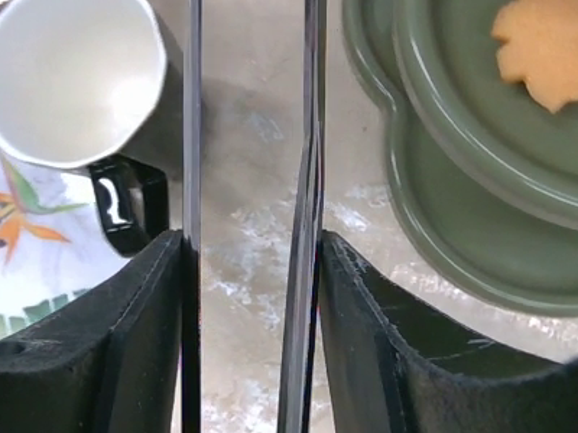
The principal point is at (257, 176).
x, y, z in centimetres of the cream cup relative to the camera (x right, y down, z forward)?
(-8.1, -4.5, 25.1)
